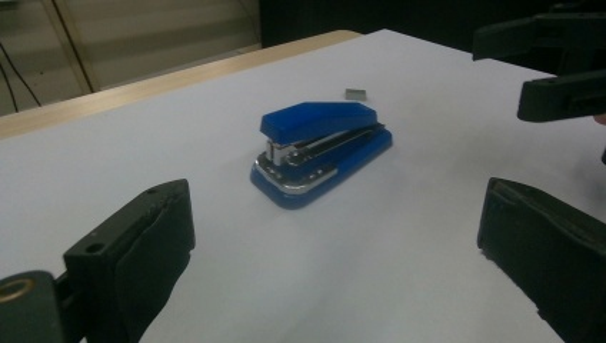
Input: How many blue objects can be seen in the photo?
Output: One
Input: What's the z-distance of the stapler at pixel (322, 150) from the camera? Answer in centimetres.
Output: 24.1 cm
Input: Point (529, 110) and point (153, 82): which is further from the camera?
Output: point (153, 82)
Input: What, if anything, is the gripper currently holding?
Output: Nothing
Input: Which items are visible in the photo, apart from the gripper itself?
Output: Stapler, small grey strip, white tabletop
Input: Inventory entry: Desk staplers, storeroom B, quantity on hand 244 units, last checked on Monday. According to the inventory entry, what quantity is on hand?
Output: 244 units
